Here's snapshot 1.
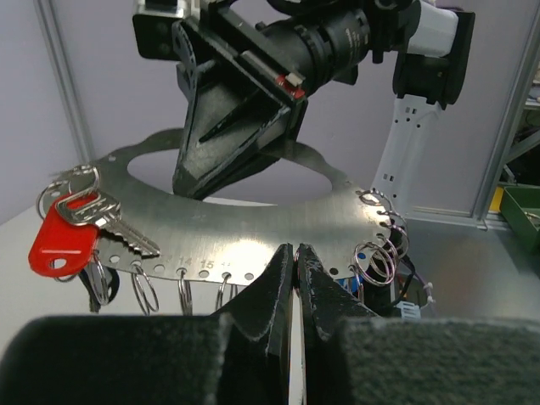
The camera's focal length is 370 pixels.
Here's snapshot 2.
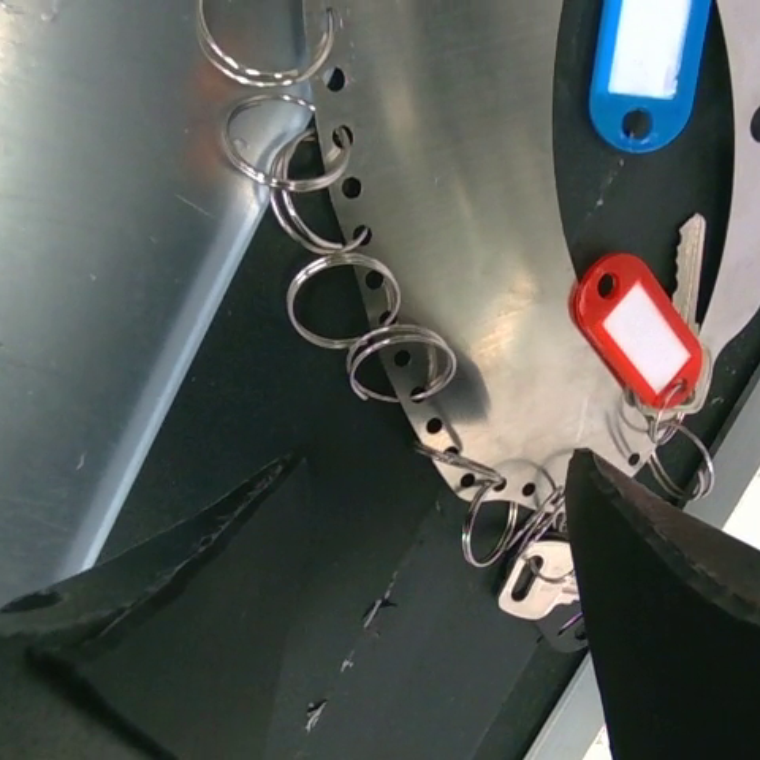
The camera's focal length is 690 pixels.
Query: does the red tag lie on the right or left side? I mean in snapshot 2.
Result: Right.
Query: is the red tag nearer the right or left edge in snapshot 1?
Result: Left.
